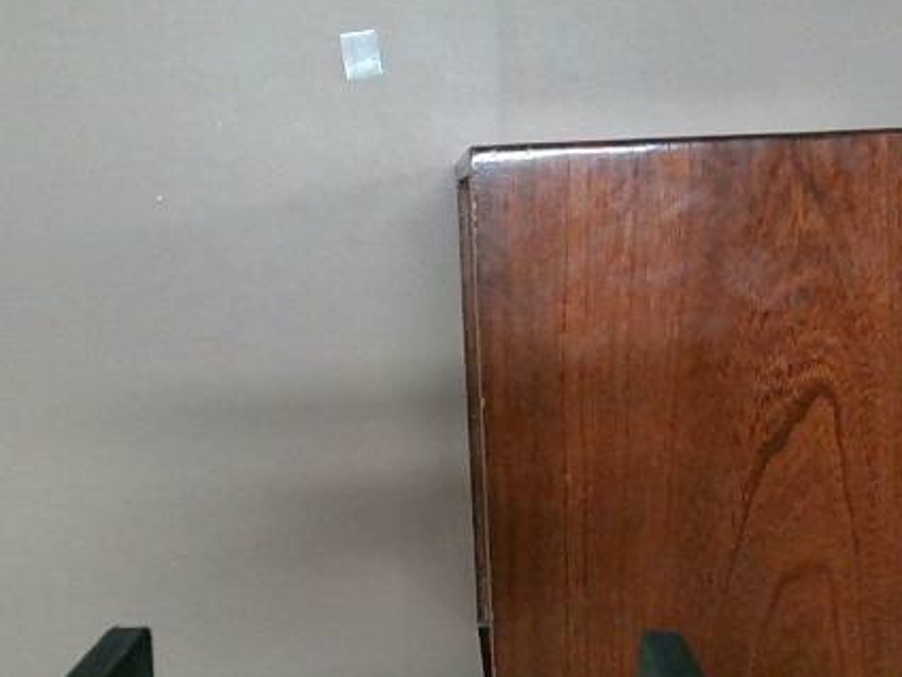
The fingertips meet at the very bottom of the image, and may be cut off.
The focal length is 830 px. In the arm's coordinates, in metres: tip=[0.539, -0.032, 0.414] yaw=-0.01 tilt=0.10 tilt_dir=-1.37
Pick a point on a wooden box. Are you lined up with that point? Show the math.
Wooden box: pixel (747, 350)
Going straight down, the gripper lands at: (421, 314)
Error right in the picture ≈ 0.150 m
Error up in the picture ≈ 0.014 m, after correcting for the viewing angle (in raw pixels, the point is below the landing spot)
Picture right, in the arm's axes = (cos(yaw), sin(yaw)) = (cos(-0.01), sin(-0.01)) = (1.000, -0.010)
Picture up, in the arm's axes = (-sin(yaw), cos(yaw)) = (0.010, 1.000)
Move = error right · picture right + error up · picture up = 0.150 · (1.000, -0.010) + 0.014 · (0.010, 1.000) = (0.150, 0.013) m
Target = tip + move = (0.539, -0.032) + (0.150, 0.013) = (0.689, -0.019) m
Length of the move = √(0.150² + 0.013²) = 0.151 m
Lined up (within 0.02 m)? 0.151 ≥ 0.02, so no
